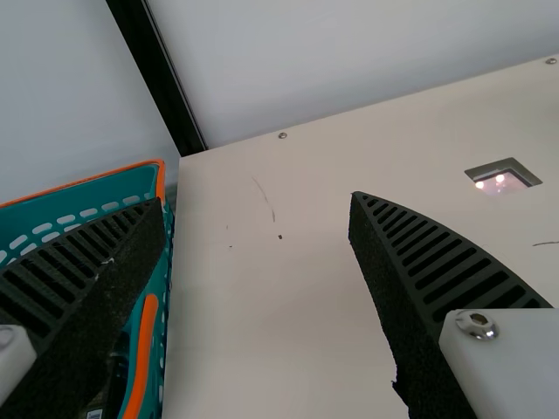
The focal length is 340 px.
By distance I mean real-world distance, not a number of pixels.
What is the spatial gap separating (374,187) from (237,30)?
0.298 metres

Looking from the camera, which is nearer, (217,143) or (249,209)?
(249,209)

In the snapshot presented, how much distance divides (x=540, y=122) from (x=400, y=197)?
8.99 inches

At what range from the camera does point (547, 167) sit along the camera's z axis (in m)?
0.388

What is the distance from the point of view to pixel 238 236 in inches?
15.89

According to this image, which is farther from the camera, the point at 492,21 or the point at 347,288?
the point at 492,21

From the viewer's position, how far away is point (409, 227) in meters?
0.104

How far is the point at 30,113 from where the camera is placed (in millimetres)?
514

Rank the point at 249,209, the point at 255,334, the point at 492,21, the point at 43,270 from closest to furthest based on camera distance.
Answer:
the point at 43,270 < the point at 255,334 < the point at 249,209 < the point at 492,21

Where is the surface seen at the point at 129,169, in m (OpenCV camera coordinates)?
(-0.210, -0.048, 0.475)

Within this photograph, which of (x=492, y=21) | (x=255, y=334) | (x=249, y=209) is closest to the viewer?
(x=255, y=334)

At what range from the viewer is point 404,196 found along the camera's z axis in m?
0.398

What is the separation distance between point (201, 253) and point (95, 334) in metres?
0.312

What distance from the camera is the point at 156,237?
125mm

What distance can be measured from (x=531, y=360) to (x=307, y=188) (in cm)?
38.1

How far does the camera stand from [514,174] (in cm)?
39.1

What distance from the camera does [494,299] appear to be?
7.8 centimetres

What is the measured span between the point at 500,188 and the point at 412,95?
0.758ft

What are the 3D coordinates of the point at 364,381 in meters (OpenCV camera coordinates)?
(0.068, 0.142, 0.270)

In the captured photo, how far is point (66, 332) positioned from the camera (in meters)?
0.076

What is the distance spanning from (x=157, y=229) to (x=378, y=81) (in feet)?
1.775

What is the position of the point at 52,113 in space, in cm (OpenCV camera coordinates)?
(-35.0, -13.9, 52.0)

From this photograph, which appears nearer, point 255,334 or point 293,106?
point 255,334
